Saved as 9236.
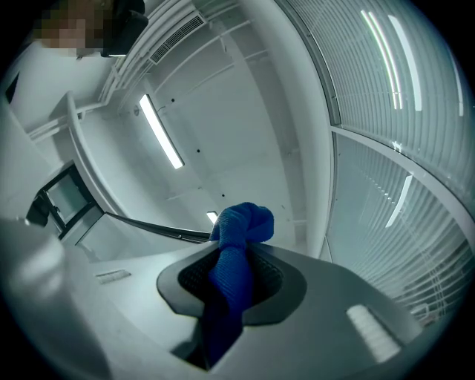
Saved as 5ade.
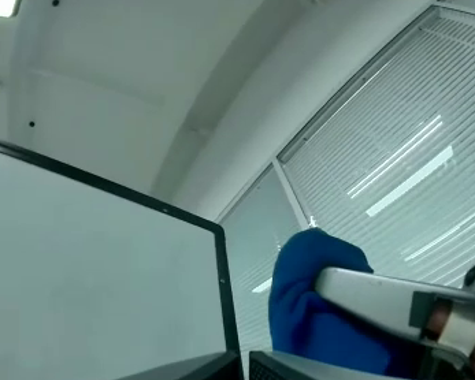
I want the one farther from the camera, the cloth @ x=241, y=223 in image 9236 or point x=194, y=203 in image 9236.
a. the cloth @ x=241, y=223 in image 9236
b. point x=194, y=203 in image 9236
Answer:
b
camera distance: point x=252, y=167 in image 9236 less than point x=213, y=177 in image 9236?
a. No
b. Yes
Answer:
b
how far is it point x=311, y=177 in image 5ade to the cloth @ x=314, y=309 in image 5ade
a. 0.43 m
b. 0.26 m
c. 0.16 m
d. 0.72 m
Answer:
d
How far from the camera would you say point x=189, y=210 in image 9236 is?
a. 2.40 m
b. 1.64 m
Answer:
a
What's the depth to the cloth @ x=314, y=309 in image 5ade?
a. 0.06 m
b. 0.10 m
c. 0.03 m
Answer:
b
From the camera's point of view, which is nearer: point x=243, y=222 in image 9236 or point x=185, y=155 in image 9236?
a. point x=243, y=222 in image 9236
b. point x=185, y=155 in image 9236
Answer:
a
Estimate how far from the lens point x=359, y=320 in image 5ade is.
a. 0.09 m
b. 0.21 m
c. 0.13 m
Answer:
a
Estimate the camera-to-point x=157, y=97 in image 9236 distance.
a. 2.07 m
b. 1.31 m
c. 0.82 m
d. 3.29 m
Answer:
b
